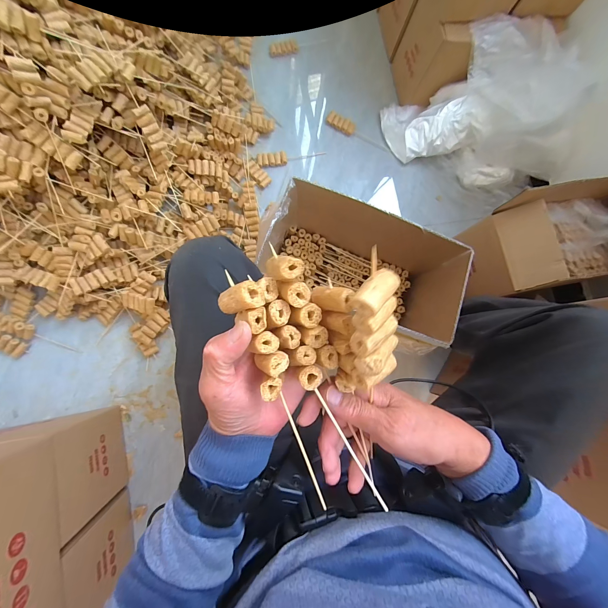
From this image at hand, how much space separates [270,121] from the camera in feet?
2.746

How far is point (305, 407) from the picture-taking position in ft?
0.844

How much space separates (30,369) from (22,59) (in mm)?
675

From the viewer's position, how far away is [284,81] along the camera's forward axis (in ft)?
2.964

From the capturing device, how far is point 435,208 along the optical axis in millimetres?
889

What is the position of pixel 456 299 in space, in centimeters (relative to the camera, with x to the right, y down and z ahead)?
(28.5, -0.8, 52.0)

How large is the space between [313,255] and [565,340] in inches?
19.30

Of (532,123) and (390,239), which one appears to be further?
(532,123)

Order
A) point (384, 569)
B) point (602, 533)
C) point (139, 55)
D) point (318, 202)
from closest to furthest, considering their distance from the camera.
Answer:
point (384, 569)
point (602, 533)
point (318, 202)
point (139, 55)

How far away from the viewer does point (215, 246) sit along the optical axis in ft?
1.189

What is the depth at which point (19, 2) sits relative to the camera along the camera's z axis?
51.3 cm

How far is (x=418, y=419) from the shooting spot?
23.3cm

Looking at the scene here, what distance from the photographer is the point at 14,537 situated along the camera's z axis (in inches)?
15.30

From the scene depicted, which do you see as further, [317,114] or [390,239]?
[317,114]

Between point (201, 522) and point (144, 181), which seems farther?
point (144, 181)

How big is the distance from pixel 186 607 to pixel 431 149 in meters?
1.085

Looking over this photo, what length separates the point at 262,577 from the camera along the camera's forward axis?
0.780 feet

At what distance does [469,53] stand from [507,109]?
176 millimetres

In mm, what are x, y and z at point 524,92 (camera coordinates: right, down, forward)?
(561, -538, 706)

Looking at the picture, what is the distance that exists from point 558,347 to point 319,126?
2.837ft

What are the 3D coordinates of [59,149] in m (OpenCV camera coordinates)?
(-0.497, -0.314, 0.563)

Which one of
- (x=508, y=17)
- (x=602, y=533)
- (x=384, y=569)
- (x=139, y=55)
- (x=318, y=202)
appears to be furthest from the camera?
(x=508, y=17)

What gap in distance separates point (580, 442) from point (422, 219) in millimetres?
692
